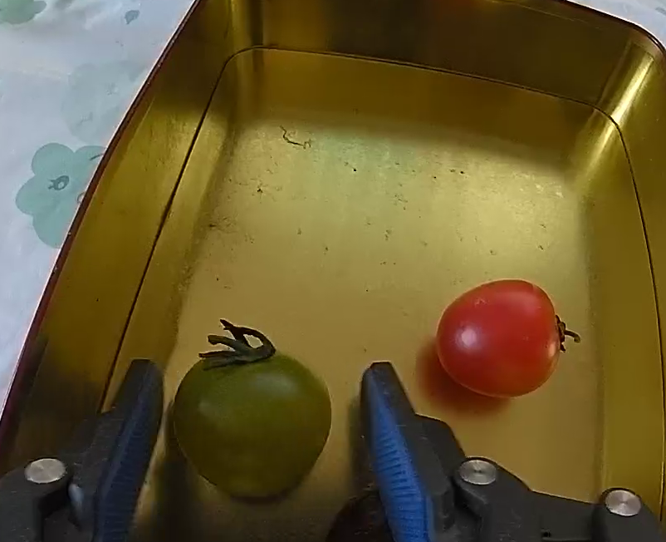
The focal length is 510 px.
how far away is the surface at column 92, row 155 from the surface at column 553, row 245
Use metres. 0.172 m
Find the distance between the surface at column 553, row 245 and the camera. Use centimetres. 16.9 cm
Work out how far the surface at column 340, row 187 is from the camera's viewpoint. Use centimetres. 17.3 cm
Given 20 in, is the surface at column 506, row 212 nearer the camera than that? yes
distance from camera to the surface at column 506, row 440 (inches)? 5.4 in
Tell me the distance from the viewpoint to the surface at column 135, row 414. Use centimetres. 9.5 cm
